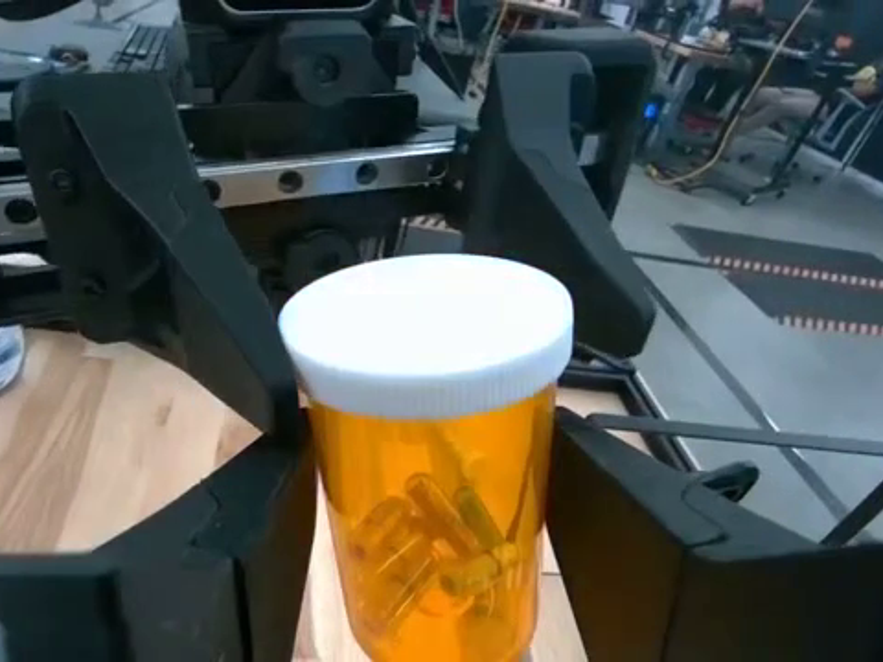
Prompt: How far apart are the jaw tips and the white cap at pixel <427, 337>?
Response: 3.1 centimeters

